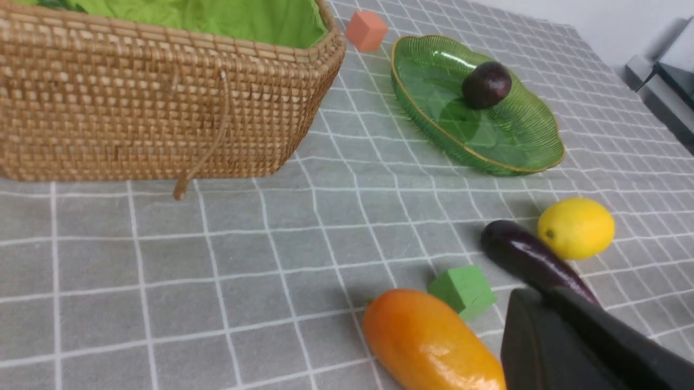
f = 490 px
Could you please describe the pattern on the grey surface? A grid of pale lines
Please report the distance between the lens and the spot at <241, 370>. Give it in mm. Reply in plain English. The photo places the spot at <241, 370> at a depth of 309 mm.
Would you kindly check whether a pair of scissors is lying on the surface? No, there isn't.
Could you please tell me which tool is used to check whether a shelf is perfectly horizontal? A spirit level
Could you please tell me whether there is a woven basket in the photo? Yes, there is.
Tell me whether the point at <431, 342> is closer to the camera than the eggplant at <528, 260>. yes
What's the depth to the spot at <457, 90>? Give it in mm. Reply in plain English. The spot at <457, 90> appears at a camera distance of 683 mm.
